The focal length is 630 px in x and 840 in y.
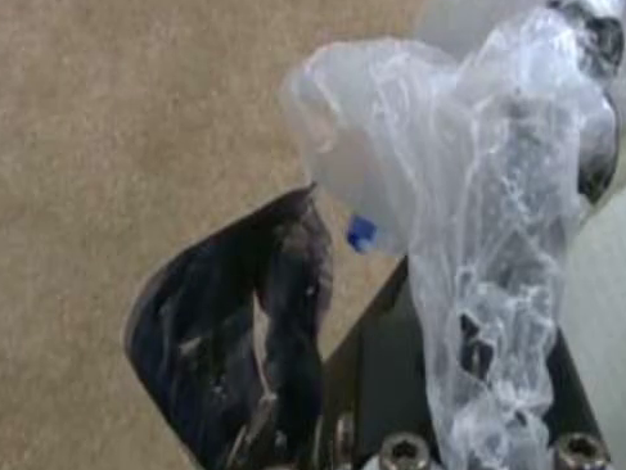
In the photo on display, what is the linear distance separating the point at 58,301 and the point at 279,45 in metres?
0.246

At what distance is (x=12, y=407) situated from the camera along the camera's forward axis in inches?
15.31

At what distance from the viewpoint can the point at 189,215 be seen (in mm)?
469

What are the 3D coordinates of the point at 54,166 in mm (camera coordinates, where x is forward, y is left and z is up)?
(459, 176, 34)

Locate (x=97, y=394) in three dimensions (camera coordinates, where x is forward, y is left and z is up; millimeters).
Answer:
(403, 134, -76)

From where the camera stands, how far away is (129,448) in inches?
15.51

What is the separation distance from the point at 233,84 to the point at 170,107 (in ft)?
0.177

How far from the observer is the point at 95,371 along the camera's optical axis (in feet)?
1.340

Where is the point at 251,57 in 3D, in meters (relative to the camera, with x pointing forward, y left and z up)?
(0.543, 0.049, 0.111)

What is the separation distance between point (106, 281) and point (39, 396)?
7.0cm

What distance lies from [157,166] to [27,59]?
10.9 cm

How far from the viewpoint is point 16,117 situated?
468 millimetres

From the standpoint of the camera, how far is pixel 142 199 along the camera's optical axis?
1.525 feet

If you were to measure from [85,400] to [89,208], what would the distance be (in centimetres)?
10.5

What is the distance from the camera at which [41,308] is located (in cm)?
41.7

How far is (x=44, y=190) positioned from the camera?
450 millimetres

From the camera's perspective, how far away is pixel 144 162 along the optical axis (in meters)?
0.478
